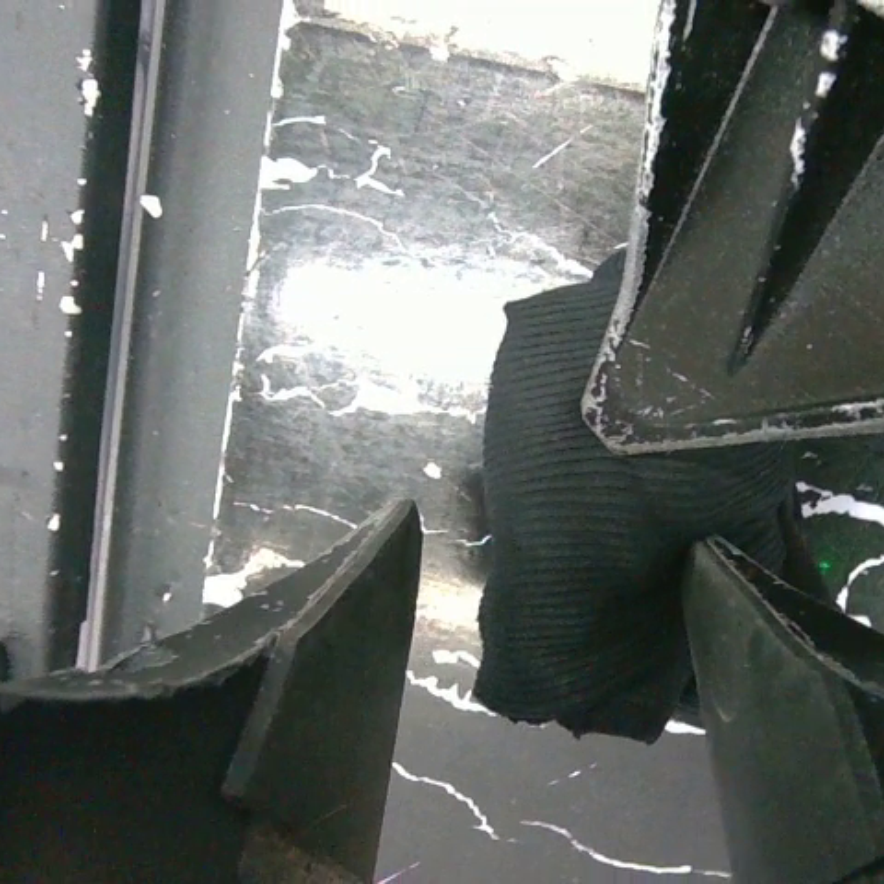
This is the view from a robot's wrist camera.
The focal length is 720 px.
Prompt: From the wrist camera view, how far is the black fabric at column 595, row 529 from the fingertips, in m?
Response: 0.026 m.

